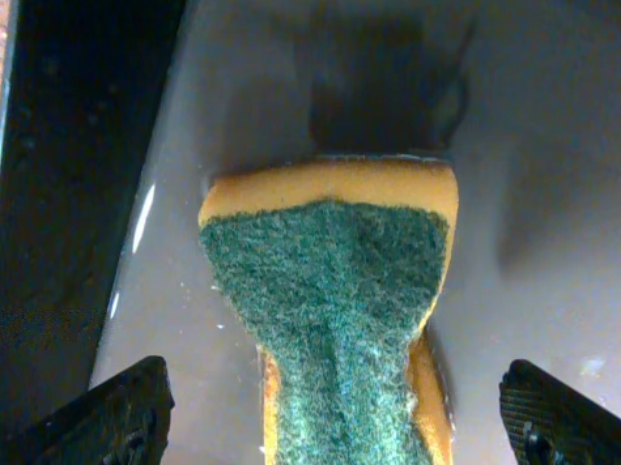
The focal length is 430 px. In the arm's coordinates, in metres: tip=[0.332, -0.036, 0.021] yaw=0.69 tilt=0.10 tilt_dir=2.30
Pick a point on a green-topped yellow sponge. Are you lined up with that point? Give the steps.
Green-topped yellow sponge: pixel (327, 295)
Going straight down, the gripper lands at: (331, 380)
Gap right in the picture ≈ 0.000 m
Gap up in the picture ≈ 0.020 m
Picture right, in the arm's axes = (cos(yaw), sin(yaw)) = (cos(0.69), sin(0.69)) = (0.771, 0.637)
Picture up, in the arm's axes = (-sin(yaw), cos(yaw)) = (-0.637, 0.771)
Move = gap right · picture right + gap up · picture up = 0.000 · (0.771, 0.637) + 0.020 · (-0.637, 0.771) = (-0.013, 0.015) m
New position = tip + move = (0.332, -0.036) + (-0.013, 0.015) = (0.319, -0.021) m
Length of the move = √((-0.013)² + 0.015²) = 0.01985 m
Lined up (within 0.02 m)? 0.01985 < 0.02, so yes
